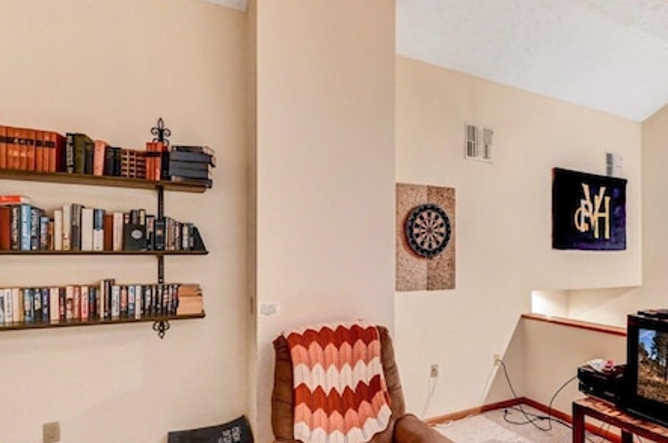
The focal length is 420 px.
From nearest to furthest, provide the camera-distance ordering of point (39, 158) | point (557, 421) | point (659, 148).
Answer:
point (39, 158) → point (557, 421) → point (659, 148)

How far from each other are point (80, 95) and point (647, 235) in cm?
551

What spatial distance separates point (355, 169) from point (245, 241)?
0.89 m

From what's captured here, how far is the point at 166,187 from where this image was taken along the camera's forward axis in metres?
2.69

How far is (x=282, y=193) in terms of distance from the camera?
8.48 ft

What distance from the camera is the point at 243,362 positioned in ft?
9.37

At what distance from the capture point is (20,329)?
7.61 feet

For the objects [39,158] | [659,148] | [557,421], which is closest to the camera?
[39,158]

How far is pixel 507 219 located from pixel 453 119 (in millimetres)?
1066

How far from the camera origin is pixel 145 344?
105 inches

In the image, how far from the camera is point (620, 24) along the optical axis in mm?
3240

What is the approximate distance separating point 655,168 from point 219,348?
498 cm

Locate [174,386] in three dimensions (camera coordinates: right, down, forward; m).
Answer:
(-0.99, 1.05, 2.69)

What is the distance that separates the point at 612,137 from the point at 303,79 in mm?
3735

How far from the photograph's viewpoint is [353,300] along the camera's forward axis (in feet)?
8.86

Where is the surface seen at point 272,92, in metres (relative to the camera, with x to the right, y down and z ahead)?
(-0.34, -0.75, 2.61)

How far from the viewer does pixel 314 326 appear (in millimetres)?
2459

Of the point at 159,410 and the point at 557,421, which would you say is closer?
the point at 159,410

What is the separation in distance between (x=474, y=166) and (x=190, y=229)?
2.41 meters

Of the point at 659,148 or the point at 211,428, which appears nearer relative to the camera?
the point at 211,428

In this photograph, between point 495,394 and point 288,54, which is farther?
point 495,394

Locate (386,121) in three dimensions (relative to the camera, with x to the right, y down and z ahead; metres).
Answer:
(0.38, -0.67, 2.87)

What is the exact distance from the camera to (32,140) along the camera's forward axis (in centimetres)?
241
